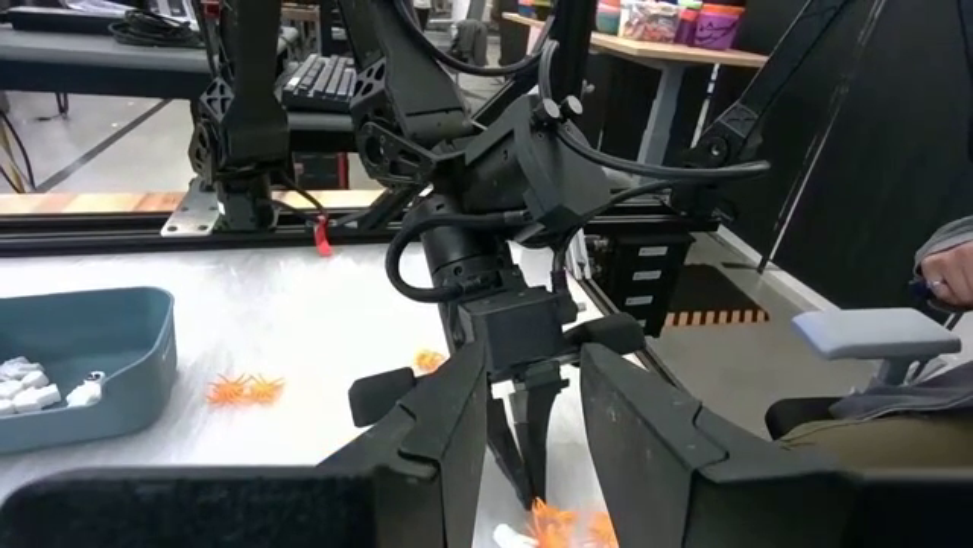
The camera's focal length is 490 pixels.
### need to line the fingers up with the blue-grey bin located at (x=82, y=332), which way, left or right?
Left

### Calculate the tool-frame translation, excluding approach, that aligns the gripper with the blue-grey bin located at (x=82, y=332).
31.7 cm to the left, 10.7 cm down

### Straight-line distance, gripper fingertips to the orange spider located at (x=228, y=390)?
33.5 cm

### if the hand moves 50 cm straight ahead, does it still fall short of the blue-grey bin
No

